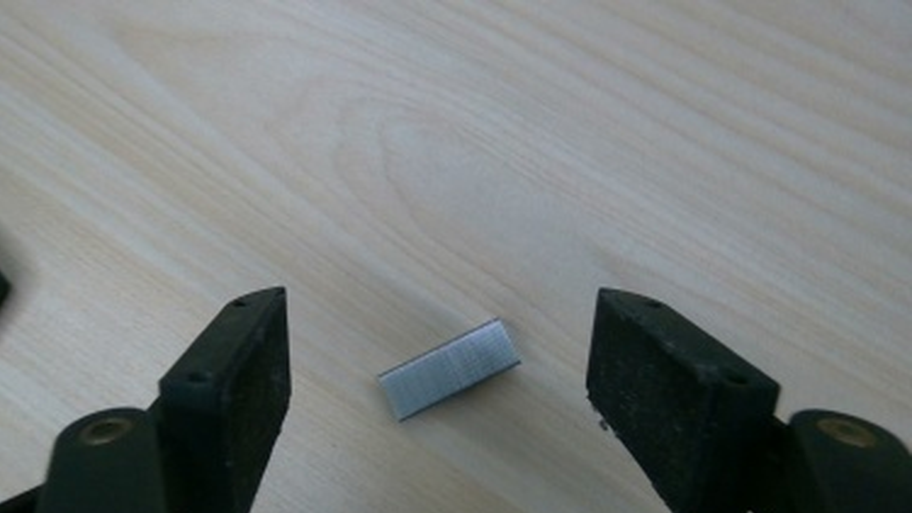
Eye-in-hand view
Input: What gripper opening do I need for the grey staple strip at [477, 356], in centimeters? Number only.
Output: 1.1
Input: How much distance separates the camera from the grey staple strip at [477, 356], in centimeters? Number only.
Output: 13.2
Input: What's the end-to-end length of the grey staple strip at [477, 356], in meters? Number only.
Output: 0.033
